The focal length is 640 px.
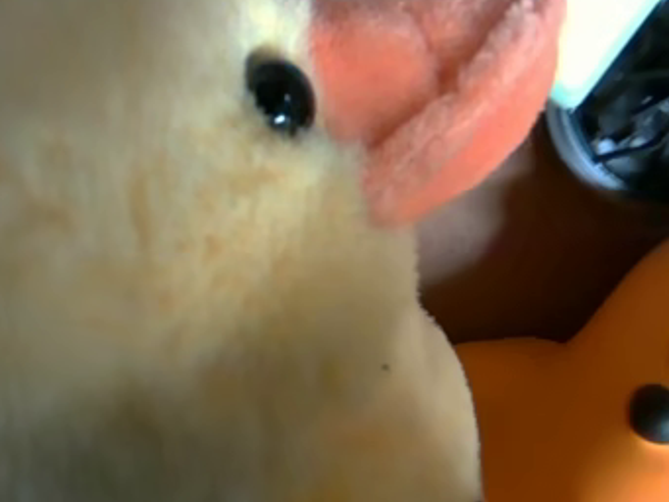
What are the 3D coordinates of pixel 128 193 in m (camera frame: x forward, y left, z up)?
(0.060, 0.020, 0.006)

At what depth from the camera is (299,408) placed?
64 millimetres

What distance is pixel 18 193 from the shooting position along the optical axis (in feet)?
0.19

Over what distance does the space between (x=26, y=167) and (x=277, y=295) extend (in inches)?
1.08

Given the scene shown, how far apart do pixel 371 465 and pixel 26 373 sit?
0.115 feet

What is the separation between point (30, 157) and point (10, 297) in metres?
0.01

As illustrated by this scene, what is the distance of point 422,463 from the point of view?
0.07 metres

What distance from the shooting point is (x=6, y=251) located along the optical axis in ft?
0.19

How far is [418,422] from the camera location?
68mm

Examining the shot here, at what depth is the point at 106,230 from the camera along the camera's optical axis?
0.195 ft

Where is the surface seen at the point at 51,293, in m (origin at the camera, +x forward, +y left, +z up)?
(0.059, 0.027, -0.004)

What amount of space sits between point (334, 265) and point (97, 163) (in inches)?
1.01

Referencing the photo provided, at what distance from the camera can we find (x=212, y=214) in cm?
6.1

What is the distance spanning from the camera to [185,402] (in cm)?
6.2

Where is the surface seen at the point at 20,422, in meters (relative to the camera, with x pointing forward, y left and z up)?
(0.060, 0.030, -0.017)

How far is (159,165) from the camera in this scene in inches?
2.38
